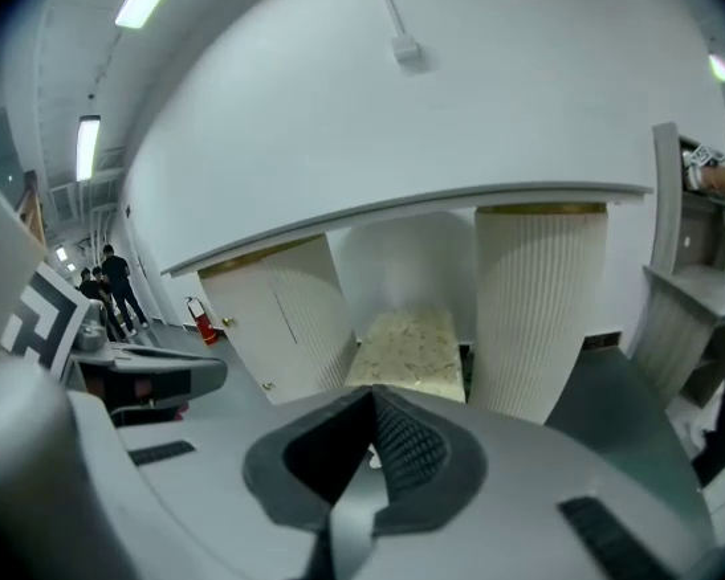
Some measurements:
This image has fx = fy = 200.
Prompt: From the camera's point of view, is the spot at pixel (x=369, y=215) or the spot at pixel (x=362, y=160) farther away?
Response: spot at pixel (x=362, y=160)

Prompt: Camera-to-spot at pixel (x=194, y=367) range in cm? A rough figure will do. Just the number.
Response: 15

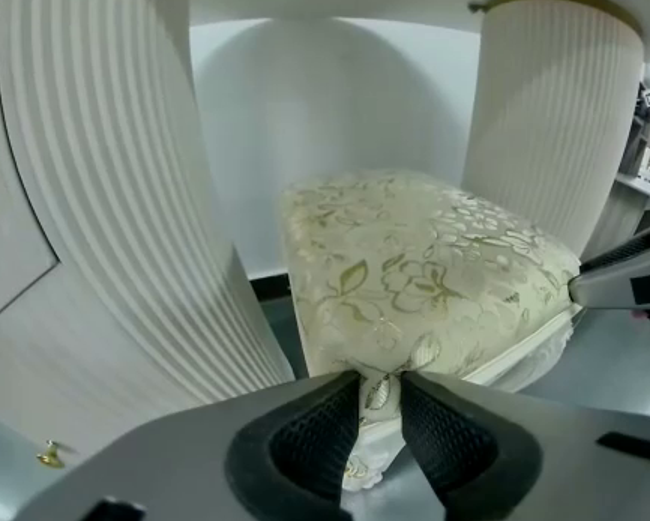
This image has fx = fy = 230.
Prompt: From the camera's point of view, is the spot at pixel (x=470, y=266) or the spot at pixel (x=346, y=84) farther away?
Response: spot at pixel (x=346, y=84)

Prompt: Camera-to-spot at pixel (x=502, y=269) range in cm? A rough figure will do. Just the number.
Response: 12

